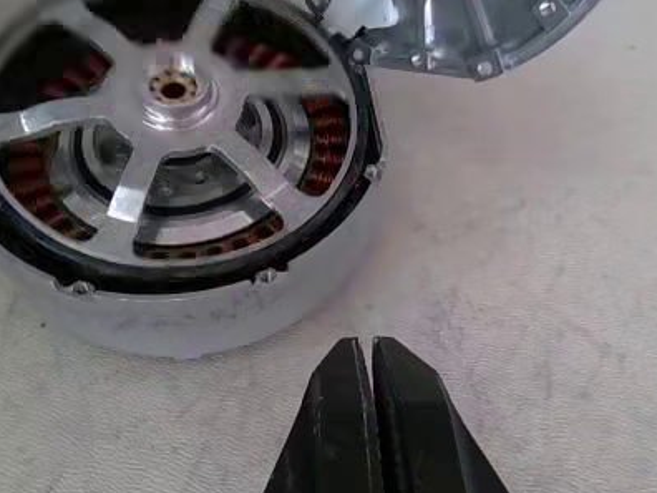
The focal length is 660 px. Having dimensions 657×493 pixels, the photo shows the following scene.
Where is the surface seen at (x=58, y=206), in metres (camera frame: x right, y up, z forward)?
(-0.047, 0.007, 0.110)

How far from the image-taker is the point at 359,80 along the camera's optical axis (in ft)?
0.40

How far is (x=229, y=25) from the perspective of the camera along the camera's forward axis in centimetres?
12.9

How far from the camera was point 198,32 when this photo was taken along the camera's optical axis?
0.412ft

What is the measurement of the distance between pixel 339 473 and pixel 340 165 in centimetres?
6.2

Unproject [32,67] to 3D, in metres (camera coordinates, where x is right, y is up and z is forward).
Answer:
(-0.057, 0.035, 0.123)

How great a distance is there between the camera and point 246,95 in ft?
0.40

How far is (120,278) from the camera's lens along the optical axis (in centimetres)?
10.1

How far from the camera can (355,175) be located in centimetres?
11.2

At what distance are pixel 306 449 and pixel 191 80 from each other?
76 millimetres

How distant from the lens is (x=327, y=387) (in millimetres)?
80

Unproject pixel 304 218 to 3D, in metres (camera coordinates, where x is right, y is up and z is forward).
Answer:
(-0.004, 0.005, 0.108)

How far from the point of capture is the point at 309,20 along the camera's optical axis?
0.13 meters

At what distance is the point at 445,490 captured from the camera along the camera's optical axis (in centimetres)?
6.5
